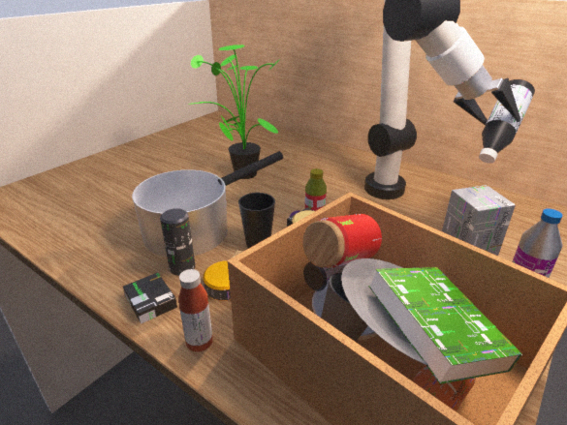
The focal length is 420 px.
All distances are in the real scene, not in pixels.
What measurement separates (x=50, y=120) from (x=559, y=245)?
1.306 meters

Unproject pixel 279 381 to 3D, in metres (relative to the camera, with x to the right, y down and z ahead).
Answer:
(-0.006, 0.261, 0.643)

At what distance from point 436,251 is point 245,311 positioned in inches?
13.08

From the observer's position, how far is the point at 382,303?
1.928 feet

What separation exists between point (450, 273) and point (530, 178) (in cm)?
60.2

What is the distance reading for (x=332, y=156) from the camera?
135.5 cm

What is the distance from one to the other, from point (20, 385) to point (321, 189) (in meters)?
1.525

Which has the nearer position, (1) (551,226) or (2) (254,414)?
(2) (254,414)

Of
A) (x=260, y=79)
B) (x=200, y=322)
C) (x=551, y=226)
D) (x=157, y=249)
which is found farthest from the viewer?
(x=260, y=79)

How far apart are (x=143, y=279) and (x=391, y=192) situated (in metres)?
0.654

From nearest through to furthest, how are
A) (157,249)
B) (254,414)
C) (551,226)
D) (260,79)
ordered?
1. (254,414)
2. (551,226)
3. (157,249)
4. (260,79)

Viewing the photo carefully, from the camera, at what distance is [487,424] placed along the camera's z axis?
58.0 cm

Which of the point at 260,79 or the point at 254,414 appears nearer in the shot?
the point at 254,414

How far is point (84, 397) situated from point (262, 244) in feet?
4.557

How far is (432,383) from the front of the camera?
560 millimetres

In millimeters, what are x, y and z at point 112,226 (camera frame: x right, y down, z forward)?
(-410, 33, 1008)

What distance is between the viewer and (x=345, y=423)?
0.557 m

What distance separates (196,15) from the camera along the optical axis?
4.940 ft

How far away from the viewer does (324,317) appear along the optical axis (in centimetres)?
63.4

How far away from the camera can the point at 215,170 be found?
4.142 feet

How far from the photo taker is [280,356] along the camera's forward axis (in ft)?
2.026

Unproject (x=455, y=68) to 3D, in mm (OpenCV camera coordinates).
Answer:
(294, -248, 705)
